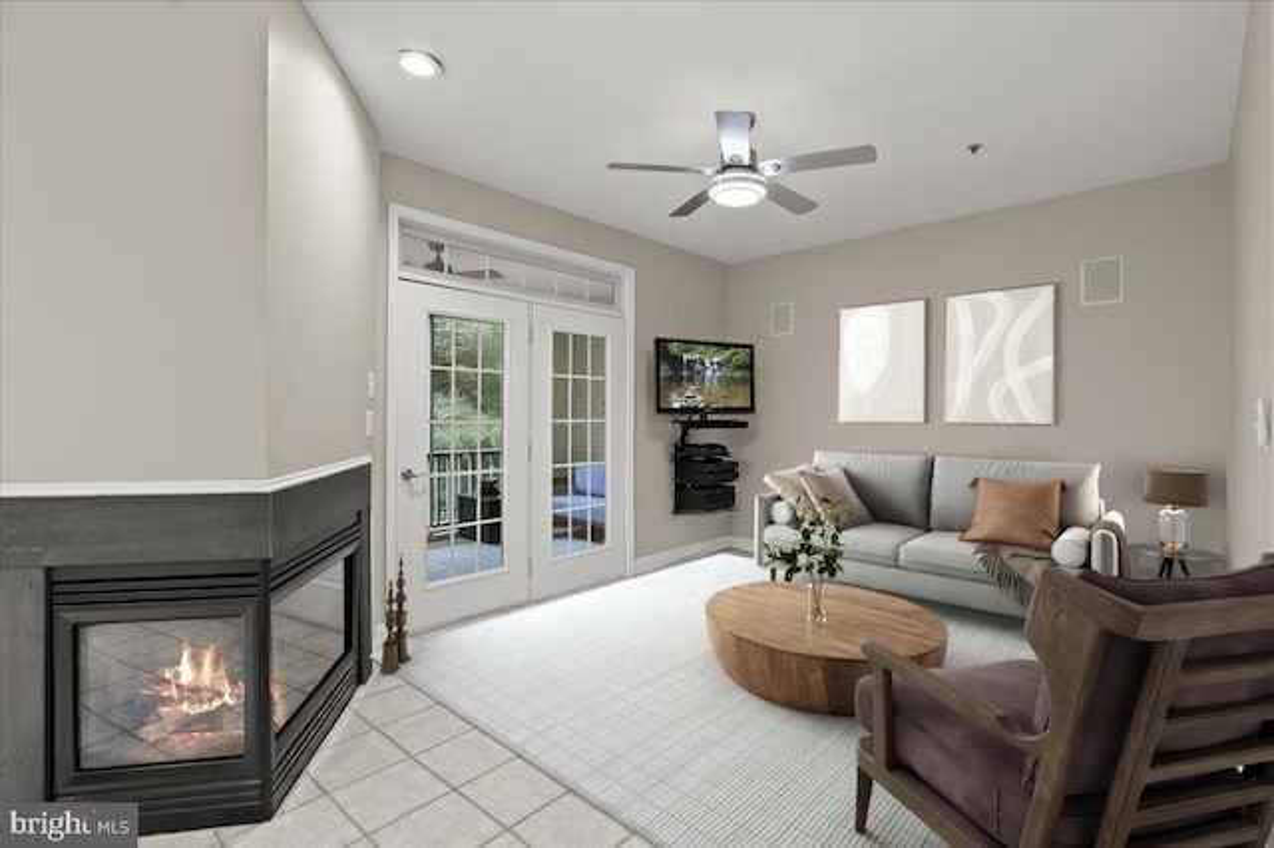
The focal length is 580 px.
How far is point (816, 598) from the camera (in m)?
2.811
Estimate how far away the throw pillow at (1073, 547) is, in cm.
317.5
